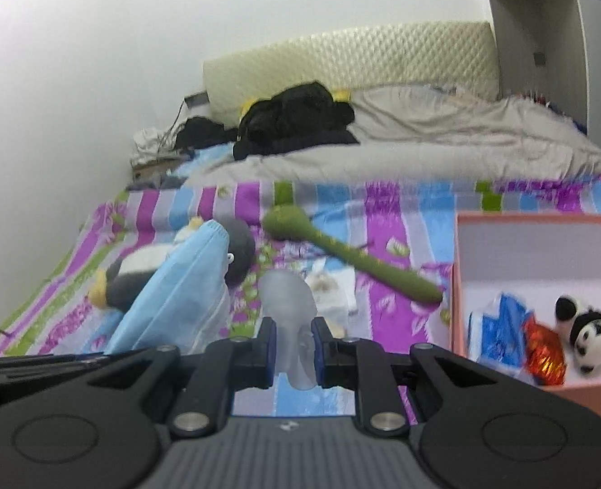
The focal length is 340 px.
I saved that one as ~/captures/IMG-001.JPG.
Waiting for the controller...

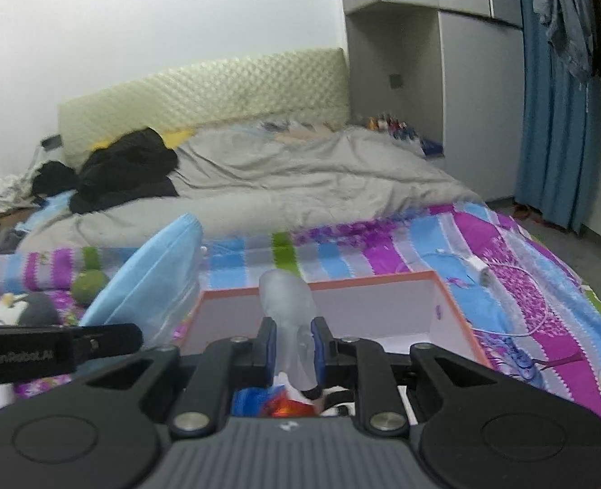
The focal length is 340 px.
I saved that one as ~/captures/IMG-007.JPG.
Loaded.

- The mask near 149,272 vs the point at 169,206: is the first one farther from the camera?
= no
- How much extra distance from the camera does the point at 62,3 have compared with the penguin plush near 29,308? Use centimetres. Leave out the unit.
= 82.9
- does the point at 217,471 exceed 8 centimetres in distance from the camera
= no
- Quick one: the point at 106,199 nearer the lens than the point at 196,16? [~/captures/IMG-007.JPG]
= yes
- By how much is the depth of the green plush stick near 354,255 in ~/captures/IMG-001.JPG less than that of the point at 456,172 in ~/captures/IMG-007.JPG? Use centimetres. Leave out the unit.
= 127.6
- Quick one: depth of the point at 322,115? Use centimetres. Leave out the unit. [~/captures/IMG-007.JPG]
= 192.4
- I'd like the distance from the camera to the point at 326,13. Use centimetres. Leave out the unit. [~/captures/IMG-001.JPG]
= 167.3
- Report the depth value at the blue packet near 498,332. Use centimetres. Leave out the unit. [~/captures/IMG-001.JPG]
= 31.2
